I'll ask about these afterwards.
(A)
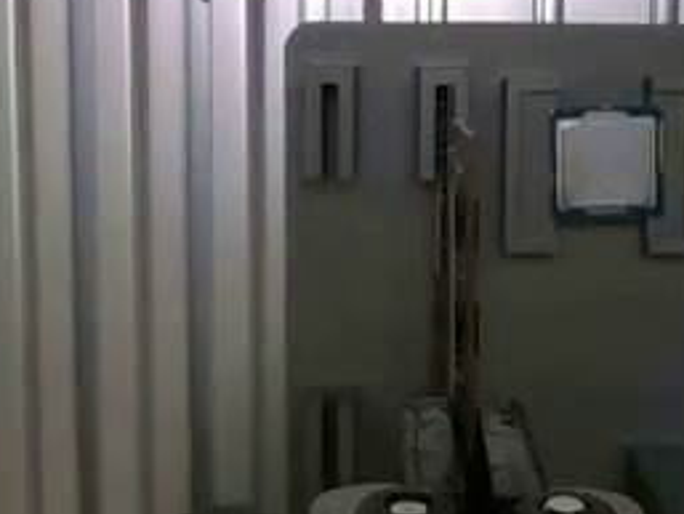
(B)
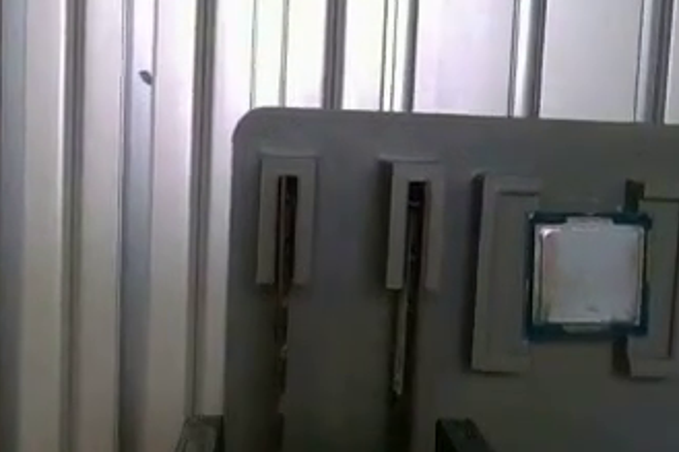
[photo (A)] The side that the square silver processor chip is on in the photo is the right.
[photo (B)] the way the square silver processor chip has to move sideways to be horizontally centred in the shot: left.
